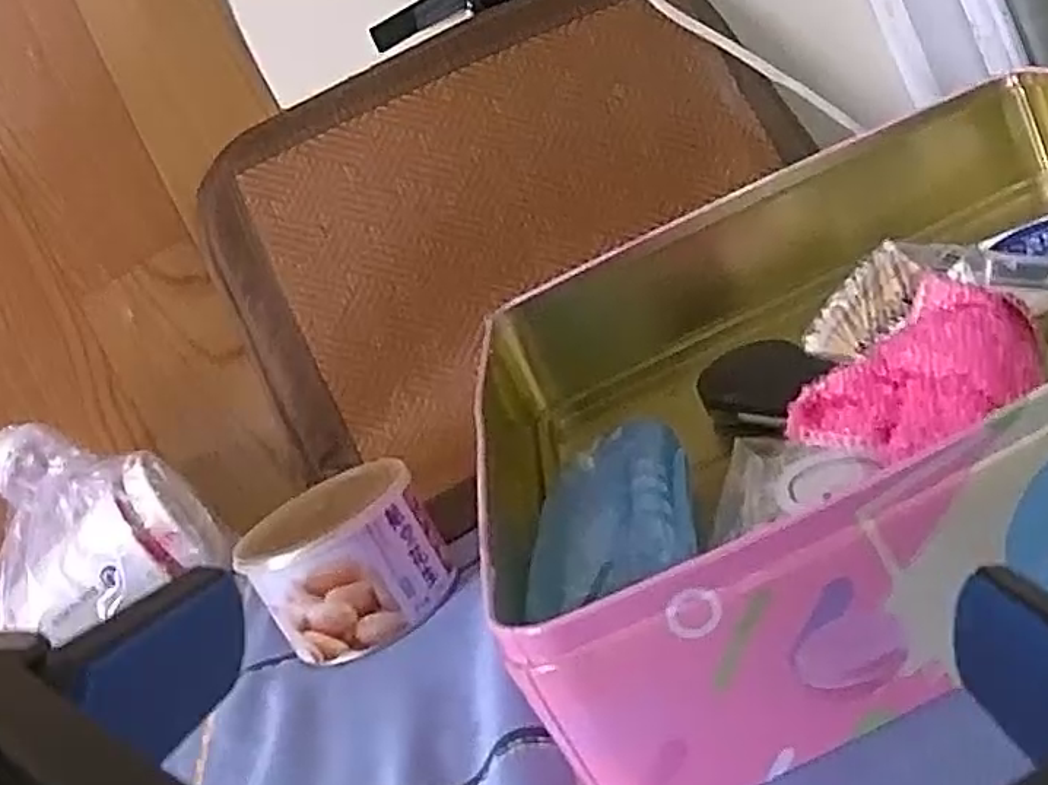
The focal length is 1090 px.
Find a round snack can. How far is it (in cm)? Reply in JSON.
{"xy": [342, 563], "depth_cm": 41.1}
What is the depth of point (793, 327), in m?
0.52
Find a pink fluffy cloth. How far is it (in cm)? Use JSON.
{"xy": [966, 352], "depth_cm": 30.7}
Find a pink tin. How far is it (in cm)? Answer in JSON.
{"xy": [731, 669], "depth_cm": 24.2}
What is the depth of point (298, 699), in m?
0.40
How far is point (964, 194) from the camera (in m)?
0.54
